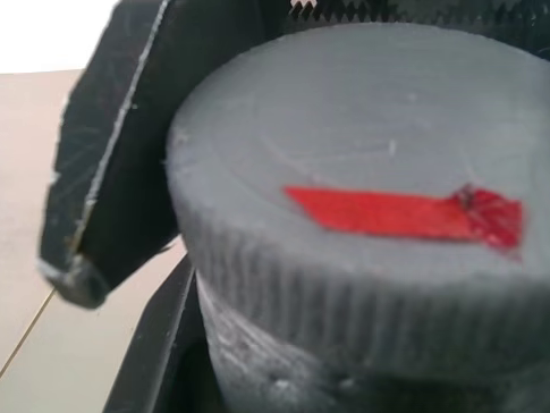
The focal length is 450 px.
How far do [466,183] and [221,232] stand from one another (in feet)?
0.09

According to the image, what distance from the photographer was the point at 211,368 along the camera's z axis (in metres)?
0.07

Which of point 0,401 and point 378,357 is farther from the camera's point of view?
point 0,401

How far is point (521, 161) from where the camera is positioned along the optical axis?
0.166 feet

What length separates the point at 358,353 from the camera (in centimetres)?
5.1

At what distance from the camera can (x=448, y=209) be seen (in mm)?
47

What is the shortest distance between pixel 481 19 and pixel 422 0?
0.01 m

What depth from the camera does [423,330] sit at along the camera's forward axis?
45mm

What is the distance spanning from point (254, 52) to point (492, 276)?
0.139ft

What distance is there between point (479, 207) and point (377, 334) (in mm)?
17

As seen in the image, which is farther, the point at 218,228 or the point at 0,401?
the point at 0,401

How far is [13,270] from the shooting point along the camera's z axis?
0.36m

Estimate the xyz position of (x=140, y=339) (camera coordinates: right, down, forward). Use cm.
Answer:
(-1.9, 1.9, 6.6)

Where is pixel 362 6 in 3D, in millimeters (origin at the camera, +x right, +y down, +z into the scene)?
(19, -44, 96)

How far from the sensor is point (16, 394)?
0.28 meters

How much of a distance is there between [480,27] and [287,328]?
7.2 cm

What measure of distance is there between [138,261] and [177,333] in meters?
0.01

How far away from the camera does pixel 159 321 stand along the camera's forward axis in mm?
68

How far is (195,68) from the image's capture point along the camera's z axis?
61 millimetres

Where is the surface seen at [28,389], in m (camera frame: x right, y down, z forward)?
(-0.145, 0.108, 0.278)
